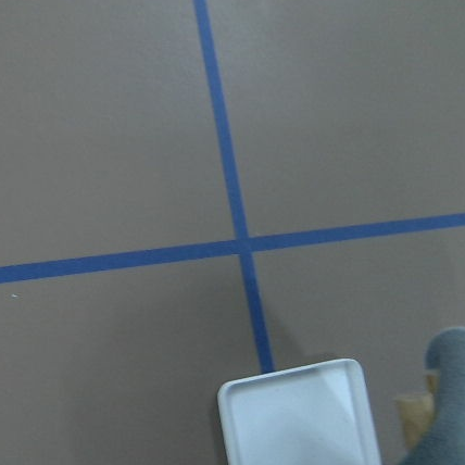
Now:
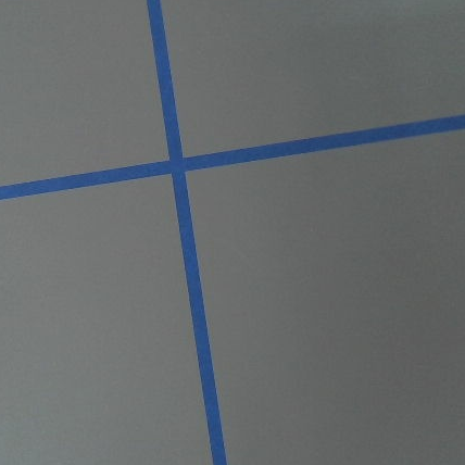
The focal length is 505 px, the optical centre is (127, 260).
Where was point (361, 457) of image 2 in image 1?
out of view
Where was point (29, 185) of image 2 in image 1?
out of view
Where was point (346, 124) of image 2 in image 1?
out of view
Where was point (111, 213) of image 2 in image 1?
out of view
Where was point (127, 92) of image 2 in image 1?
out of view
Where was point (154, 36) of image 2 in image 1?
out of view
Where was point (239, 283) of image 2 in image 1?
out of view
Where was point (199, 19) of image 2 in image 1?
out of view
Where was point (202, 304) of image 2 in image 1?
out of view
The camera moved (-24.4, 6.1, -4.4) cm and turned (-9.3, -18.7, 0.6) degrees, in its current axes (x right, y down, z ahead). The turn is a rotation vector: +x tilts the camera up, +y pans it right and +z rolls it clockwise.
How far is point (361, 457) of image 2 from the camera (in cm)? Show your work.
Match in image 1: out of view, so can't triangulate
Estimated depth ≈ 37.0 cm
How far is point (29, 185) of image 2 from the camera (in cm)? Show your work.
Match in image 1: out of view, so can't triangulate
Estimated depth ≈ 38.2 cm
